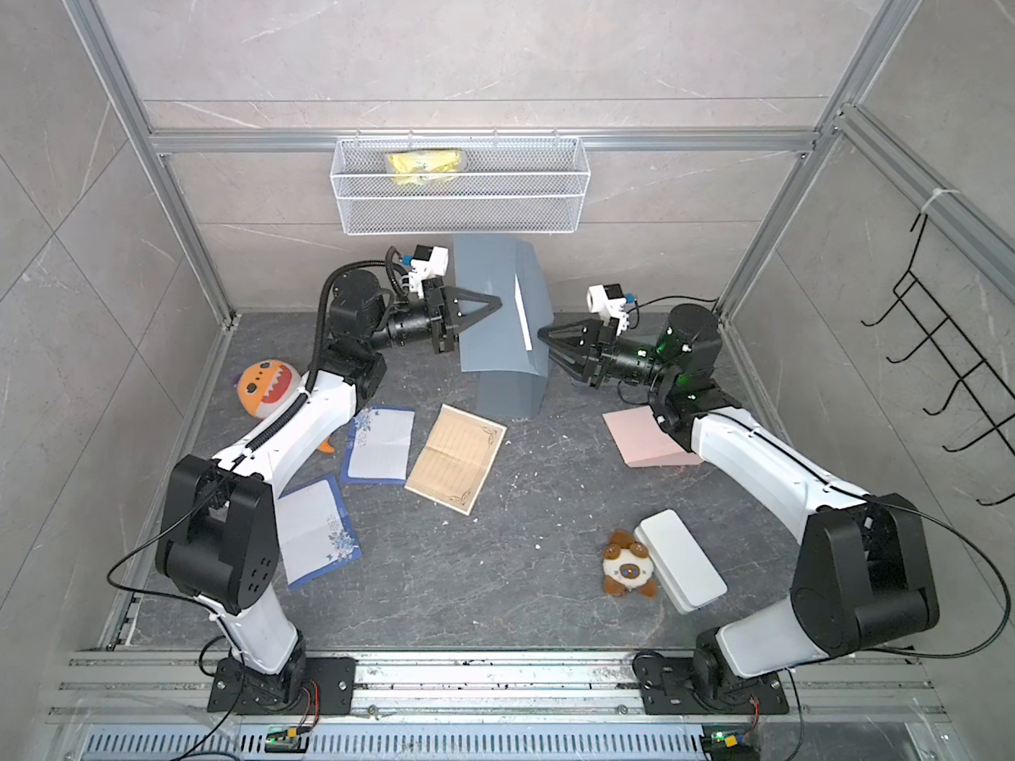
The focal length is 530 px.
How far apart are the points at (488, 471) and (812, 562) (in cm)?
57.0
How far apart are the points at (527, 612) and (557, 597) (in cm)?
5.4
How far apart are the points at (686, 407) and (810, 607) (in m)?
0.235
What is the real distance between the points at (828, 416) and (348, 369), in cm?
89.3
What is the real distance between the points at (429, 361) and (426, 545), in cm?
39.9
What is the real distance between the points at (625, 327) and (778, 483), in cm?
29.9
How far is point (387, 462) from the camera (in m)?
0.981
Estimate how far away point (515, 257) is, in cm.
75.8
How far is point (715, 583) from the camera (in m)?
0.802
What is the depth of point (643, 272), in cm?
117.7
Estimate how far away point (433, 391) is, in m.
1.093
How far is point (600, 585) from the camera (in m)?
0.842
